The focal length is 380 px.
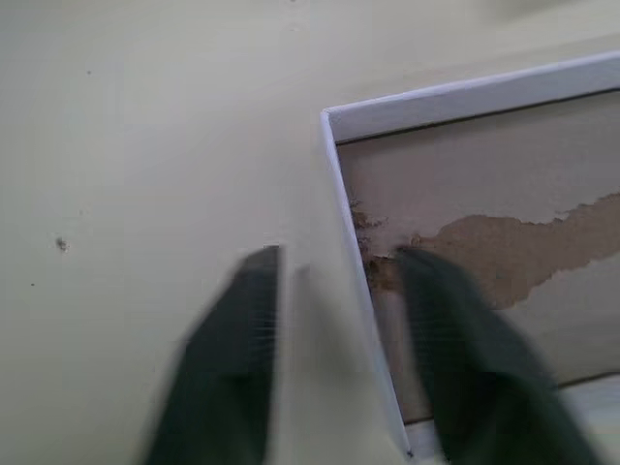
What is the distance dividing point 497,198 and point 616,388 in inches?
2.34

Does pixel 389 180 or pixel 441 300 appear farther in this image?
pixel 389 180

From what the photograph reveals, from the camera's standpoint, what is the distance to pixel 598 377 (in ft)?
0.337

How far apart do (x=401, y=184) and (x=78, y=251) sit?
0.327ft

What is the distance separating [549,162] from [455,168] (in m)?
0.030

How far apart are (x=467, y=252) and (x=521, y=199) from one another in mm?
28

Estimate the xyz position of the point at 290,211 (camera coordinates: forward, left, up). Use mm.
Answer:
(113, 4, 6)

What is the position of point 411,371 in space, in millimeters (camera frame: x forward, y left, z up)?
(97, -27, -36)

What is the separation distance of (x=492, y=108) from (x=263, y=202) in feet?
0.249

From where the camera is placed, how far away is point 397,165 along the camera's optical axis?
11.6 centimetres

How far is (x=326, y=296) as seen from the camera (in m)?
0.106

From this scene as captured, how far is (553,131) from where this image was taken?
119 millimetres

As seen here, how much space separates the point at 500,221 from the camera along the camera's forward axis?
11.3cm

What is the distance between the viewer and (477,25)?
0.422ft

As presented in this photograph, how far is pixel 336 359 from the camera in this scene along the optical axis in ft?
0.322

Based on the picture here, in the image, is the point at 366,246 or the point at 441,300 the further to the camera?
the point at 366,246

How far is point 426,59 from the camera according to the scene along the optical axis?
12.5 centimetres

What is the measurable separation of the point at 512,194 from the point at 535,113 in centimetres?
2.9

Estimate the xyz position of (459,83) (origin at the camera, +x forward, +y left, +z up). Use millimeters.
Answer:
(106, -43, 41)

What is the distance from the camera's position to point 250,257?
107 mm
